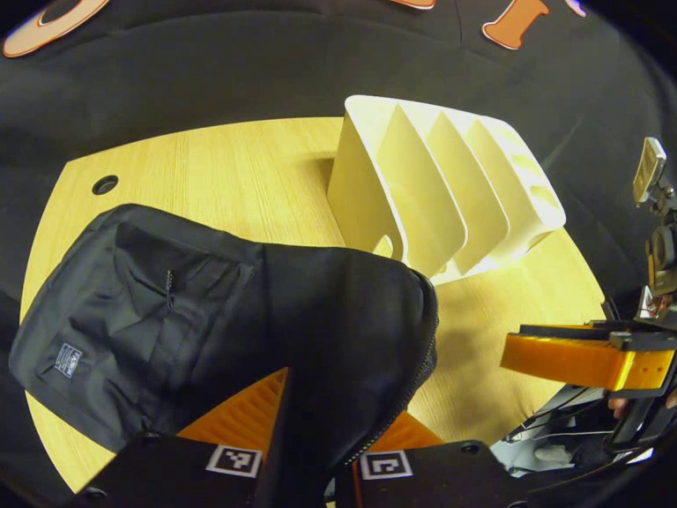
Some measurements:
depth of point (77, 255)

I'd say 22.2 cm.

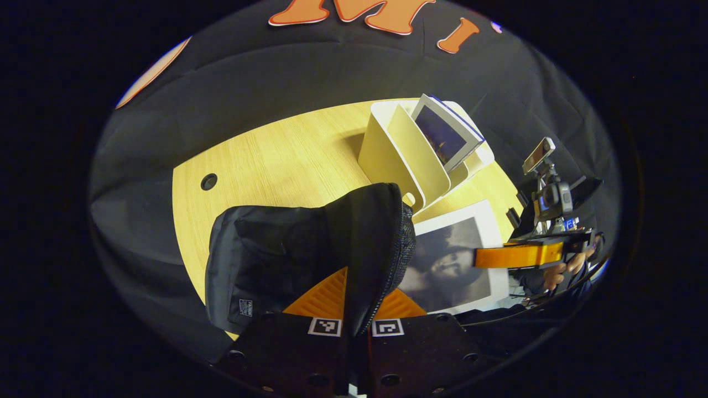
depth of point (488, 130)

I'd say 73.6 cm.

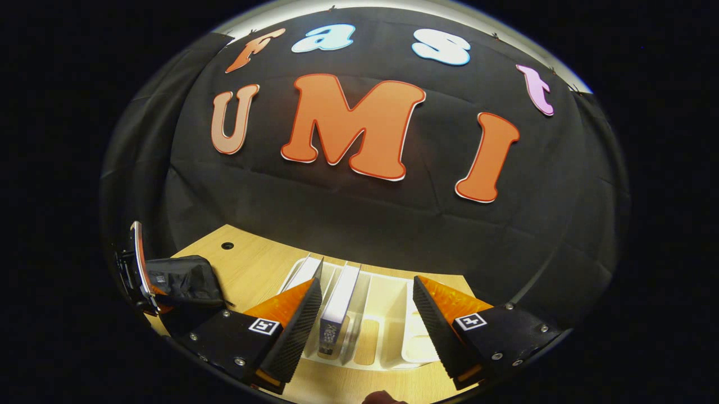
depth of point (228, 307)

I'd say 29.3 cm.

